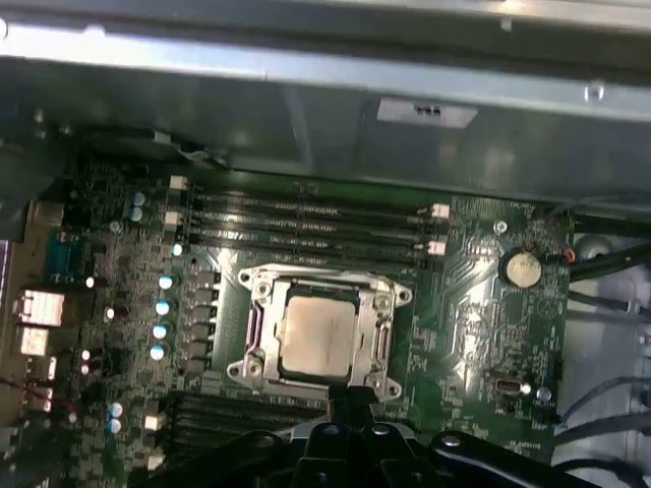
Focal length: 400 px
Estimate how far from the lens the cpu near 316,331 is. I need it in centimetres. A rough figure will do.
23
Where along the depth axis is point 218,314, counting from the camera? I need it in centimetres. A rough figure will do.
24
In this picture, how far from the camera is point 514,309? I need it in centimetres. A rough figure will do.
24
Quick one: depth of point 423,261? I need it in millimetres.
235
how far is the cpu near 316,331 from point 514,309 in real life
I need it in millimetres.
119
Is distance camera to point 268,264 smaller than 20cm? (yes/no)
No
